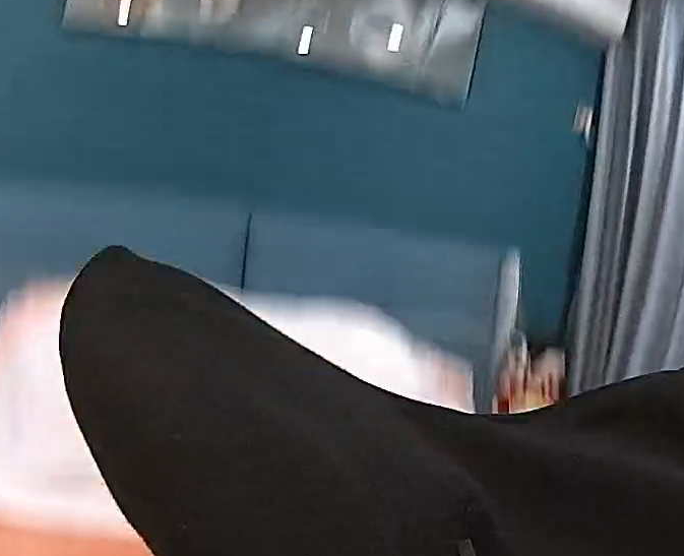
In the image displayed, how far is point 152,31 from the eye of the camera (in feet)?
6.219

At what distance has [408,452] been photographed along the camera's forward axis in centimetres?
13.7

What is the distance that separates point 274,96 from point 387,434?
2011 mm

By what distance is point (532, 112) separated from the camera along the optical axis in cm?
237.5

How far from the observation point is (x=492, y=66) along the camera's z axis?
7.548ft

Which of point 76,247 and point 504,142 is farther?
point 504,142

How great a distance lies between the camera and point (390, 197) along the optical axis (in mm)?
2169

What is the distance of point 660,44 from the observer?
220.5cm

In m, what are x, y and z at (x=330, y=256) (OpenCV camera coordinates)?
(-0.036, -0.069, 2.006)

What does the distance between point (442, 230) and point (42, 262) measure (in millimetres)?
1357

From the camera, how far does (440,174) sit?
87.99 inches

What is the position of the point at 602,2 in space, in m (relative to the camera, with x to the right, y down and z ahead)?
(1.082, -1.250, 2.362)

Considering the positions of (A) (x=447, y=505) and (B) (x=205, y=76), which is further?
(B) (x=205, y=76)

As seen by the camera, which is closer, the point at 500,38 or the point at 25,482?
the point at 25,482

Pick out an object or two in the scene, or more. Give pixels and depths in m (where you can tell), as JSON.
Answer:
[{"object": "black pants", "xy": [369, 537]}, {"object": "blue headboard", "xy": [265, 264], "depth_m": 1.942}]

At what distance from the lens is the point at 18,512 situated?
94.1cm

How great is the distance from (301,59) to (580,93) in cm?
119.6

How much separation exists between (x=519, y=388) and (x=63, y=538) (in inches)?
70.23
